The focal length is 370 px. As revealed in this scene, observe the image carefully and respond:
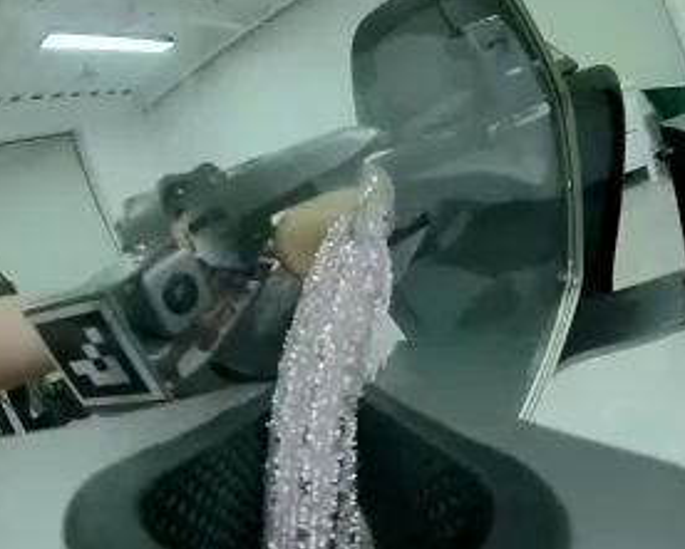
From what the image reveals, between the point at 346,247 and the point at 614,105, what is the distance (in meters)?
0.61

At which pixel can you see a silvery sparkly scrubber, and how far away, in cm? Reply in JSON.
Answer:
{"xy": [318, 423], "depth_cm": 9.4}

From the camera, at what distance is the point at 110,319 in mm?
141

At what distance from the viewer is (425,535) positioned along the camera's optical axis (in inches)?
3.09

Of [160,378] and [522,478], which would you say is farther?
[160,378]

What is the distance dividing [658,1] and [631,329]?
12.353 feet

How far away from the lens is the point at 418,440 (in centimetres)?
8.0

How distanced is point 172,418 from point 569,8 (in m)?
3.79

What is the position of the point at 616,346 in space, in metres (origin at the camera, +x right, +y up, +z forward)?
(0.272, -0.081, 0.333)

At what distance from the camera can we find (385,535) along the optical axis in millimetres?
93

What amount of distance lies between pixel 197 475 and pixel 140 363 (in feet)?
0.30

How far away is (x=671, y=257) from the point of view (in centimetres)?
140.2

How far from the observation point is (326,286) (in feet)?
0.34

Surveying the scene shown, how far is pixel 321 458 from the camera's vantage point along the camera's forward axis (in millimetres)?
91

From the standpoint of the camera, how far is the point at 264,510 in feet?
0.29

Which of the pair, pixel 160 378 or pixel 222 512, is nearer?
pixel 222 512

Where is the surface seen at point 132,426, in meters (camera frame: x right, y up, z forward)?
(-0.045, -0.035, 0.076)

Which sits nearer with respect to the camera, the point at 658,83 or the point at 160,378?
the point at 160,378
